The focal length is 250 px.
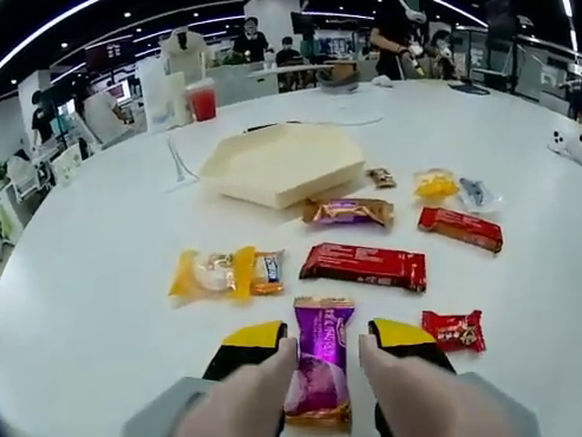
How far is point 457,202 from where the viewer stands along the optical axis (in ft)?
0.734

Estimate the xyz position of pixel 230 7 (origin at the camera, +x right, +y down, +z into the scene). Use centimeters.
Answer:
(-170.4, -506.8, 434.9)

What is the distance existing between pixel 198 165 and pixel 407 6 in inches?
61.20

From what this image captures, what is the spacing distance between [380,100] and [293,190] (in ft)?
1.970

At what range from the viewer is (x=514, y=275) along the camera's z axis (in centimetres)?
14.2

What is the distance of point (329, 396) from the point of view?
0.103 meters

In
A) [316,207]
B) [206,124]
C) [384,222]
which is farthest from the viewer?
[206,124]

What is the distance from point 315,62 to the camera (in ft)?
11.139

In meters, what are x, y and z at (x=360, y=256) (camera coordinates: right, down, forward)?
(0.051, 0.029, 0.179)

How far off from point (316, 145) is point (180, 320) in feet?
0.965

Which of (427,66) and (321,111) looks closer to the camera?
(321,111)

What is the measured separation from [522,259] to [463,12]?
20.361 feet

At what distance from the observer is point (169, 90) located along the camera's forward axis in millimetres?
628

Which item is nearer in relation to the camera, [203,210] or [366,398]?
[366,398]

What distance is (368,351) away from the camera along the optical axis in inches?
3.31

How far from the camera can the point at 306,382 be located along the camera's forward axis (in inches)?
4.33

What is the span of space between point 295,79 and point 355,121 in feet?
12.414

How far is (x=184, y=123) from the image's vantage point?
0.700 meters

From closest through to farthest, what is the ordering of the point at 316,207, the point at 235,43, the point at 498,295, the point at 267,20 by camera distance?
the point at 498,295 → the point at 316,207 → the point at 235,43 → the point at 267,20

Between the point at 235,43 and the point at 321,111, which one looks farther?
the point at 235,43

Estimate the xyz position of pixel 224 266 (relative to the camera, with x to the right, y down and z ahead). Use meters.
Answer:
(-0.051, 0.037, 0.184)

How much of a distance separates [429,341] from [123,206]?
412 mm

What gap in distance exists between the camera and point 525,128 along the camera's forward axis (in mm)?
438
